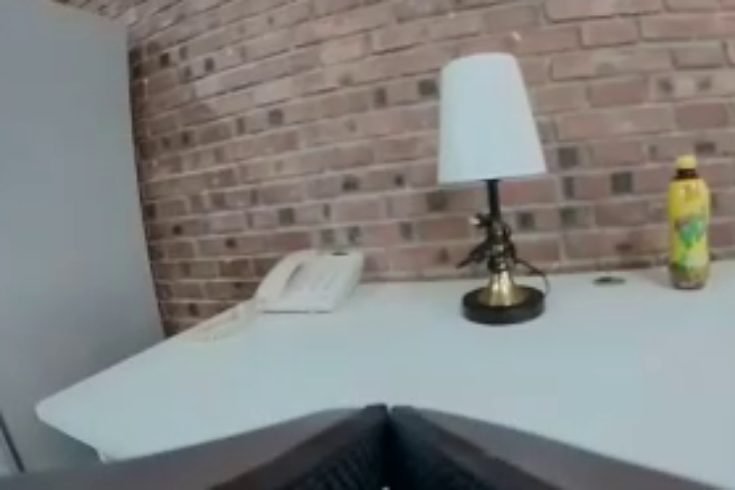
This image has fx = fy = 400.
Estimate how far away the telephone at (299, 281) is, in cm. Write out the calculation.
Actual size ~ 18.5 cm
Endpoints: (262, 281), (356, 281)
Size in the image = 356 - 262 = 94 px
Distance from the camera = focal length * actual size / size in the image = 400 * 18.5 / 94 = 78.7 cm
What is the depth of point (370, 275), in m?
0.875
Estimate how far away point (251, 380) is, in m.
0.467
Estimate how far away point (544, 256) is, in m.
0.770
